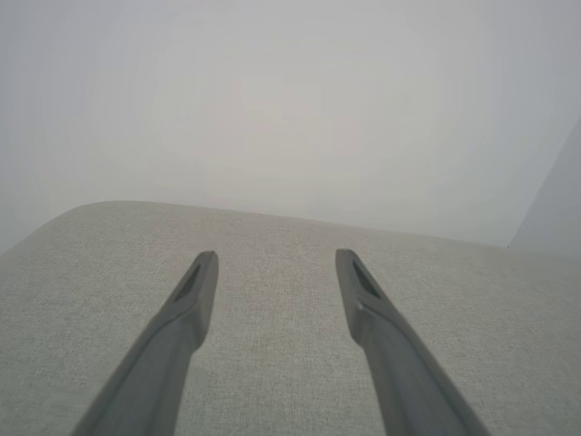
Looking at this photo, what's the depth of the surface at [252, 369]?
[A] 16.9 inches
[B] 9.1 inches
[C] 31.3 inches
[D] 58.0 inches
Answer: [B]
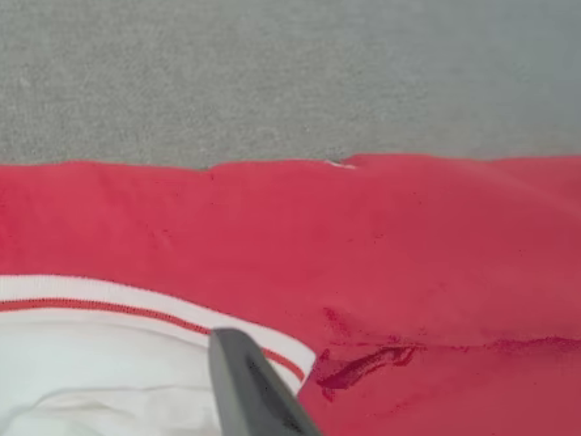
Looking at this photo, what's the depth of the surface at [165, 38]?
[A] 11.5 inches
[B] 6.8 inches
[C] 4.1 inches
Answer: [A]
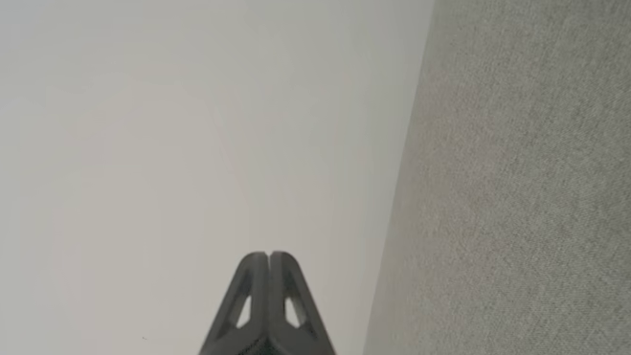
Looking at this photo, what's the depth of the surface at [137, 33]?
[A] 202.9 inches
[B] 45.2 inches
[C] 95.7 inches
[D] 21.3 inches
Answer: [D]
